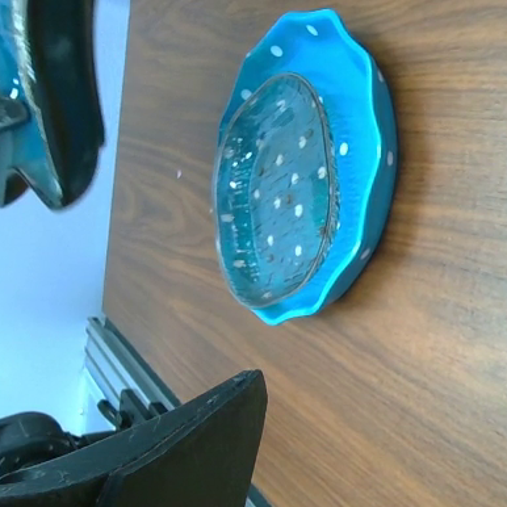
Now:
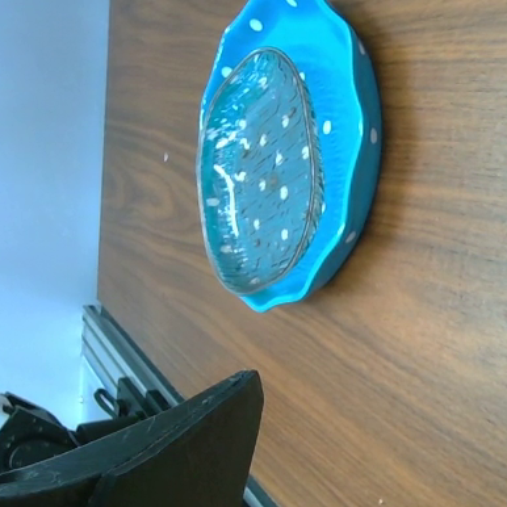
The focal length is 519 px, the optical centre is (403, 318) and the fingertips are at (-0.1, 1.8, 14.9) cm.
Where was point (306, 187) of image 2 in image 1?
[322, 206]
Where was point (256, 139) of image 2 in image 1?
[273, 159]
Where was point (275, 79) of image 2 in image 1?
[294, 102]
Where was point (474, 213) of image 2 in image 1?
[486, 233]
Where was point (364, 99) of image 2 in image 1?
[382, 123]
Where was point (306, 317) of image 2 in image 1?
[317, 331]
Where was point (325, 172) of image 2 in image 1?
[341, 192]
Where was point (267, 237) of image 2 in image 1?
[280, 252]
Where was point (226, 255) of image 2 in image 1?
[239, 269]
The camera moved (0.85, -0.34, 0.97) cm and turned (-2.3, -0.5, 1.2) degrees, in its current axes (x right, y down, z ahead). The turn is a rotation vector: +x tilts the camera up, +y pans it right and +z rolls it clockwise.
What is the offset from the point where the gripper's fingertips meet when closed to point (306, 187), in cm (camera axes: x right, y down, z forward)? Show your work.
In image 1: (322, 206)
Lens distortion: small
With the camera's turn undone = (322, 206) rotated by (2.3, 0.5, -1.2) degrees = (323, 186)
Parallax in x = 323 - 306 = 17 px
Pixels from centre = 323 - 403 = -80 px
Depth = (focal length · move right - pixels from centre · move ahead) / parallax = (519 · 0.85 - (-80) · 0.97) / 17 = (441.15 - (-77.6)) / 17 = 518.75 / 17 = 30.5 cm
Right of the camera = (x - centre x) · depth / focal length = (306 - 403) · 30.5 / 519 = -5.7 cm
Down from the camera = (y - centre y) · depth / focal length = (187 - 318) · 30.5 / 519 = -7.7 cm
Offset = (right, down, depth) - fingertips = (-5.7, -7.7, 30.5) - (-0.1, 1.8, 14.9) = (-5.6, -9.5, 15.6) cm
Between the fingers? no
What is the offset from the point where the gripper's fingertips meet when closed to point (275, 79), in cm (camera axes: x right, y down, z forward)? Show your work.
In image 1: (294, 102)
Lens distortion: small
With the camera's turn undone = (294, 102) rotated by (2.3, 0.5, -1.2) degrees = (292, 80)
Parallax in x = 292 - 275 = 17 px
Pixels from centre = 292 - 403 = -111 px
Depth = (focal length · move right - pixels from centre · move ahead) / parallax = (519 · 0.85 - (-111) · 0.97) / 17 = (441.15 - (-107.67)) / 17 = 548.82 / 17 = 32.3 cm
Right of the camera ≈ -8.1 cm
Down from the camera ≈ -15.0 cm
Offset = (right, down, depth) - fingertips = (-8.1, -15.0, 32.3) - (-0.1, 1.8, 14.9) = (-8.0, -16.8, 17.4) cm
Between the fingers? no
